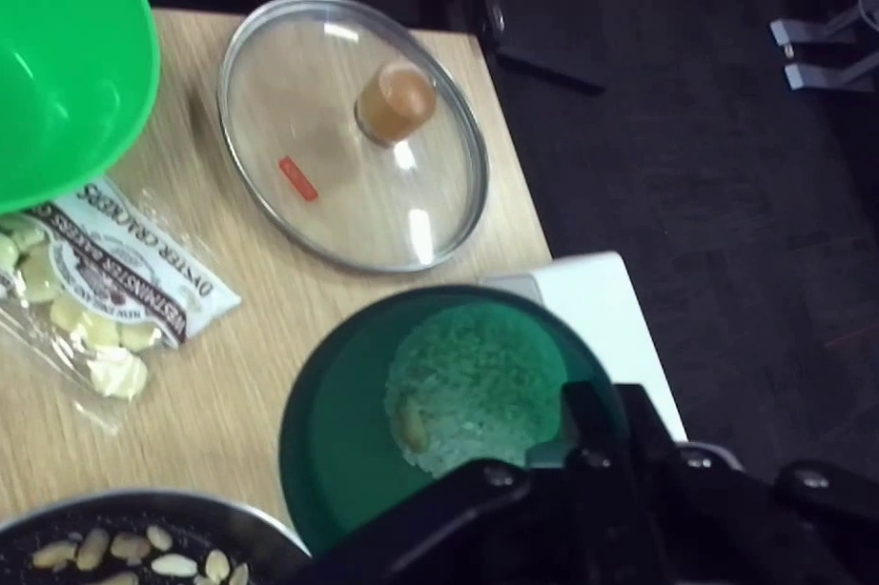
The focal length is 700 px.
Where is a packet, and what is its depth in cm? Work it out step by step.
Pixel: (79, 274)
Edges: (25, 343), (143, 213)
Size in the image = √((143 - 25)² + (343 - 213)²) = 176 px
Physical size ≈ 7.4 cm
Depth = focal length · physical size / size in the image = 700 · 7.4 / 176 = 29.4 cm
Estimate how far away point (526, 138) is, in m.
1.769
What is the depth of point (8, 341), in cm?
28.6
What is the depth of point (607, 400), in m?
0.160
